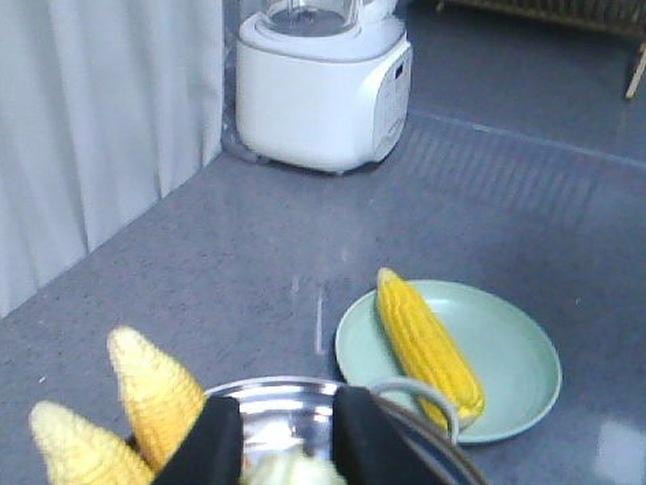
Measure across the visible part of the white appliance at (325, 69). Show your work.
True size ≈ 22.7 cm
Edge pixels: (237, 69), (409, 69)
Size in pixels = 409 - 237 = 172 px
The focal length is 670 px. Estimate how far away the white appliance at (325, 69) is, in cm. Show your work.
Depth = focal length * true size / size in pixels = 670 * 22.7 / 172 = 88.4 cm
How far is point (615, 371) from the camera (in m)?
0.64
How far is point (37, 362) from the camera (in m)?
0.64
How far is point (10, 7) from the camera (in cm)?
58.2
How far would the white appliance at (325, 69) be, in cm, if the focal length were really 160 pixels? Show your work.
Depth = focal length * true size / size in pixels = 160 * 22.7 / 172 = 21.1 cm
